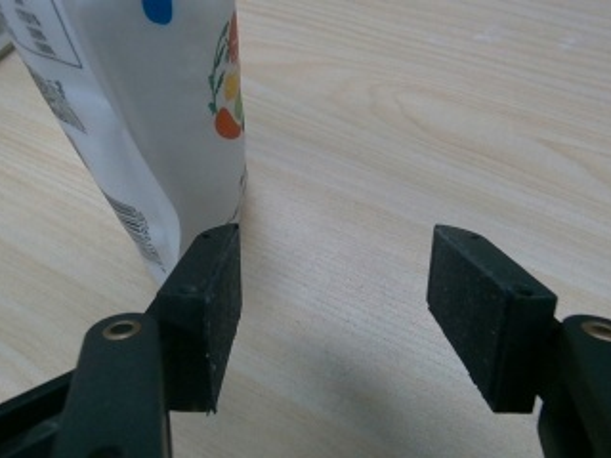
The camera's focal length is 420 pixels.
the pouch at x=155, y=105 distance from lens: 8.7 centimeters
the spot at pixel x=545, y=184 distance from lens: 17.3 centimeters
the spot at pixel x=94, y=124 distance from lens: 8.9 centimeters
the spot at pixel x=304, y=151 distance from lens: 18.4 centimeters
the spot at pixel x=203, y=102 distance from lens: 9.8 centimeters
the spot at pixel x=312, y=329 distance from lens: 14.0 centimeters
